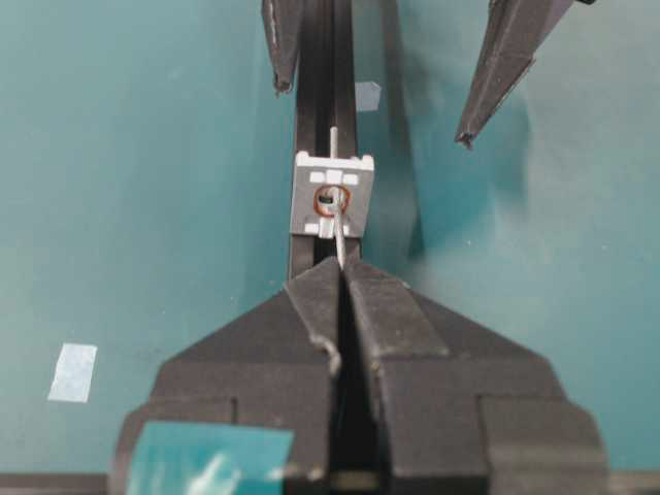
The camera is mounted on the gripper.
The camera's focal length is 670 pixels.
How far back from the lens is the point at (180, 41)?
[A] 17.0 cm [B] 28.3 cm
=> B
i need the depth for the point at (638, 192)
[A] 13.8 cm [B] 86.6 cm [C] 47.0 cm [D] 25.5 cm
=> D
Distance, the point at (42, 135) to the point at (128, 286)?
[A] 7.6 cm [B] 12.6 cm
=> A
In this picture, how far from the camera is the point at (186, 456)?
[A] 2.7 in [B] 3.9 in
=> A
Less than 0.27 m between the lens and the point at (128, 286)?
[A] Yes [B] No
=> A
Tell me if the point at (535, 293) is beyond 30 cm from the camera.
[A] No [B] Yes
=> A
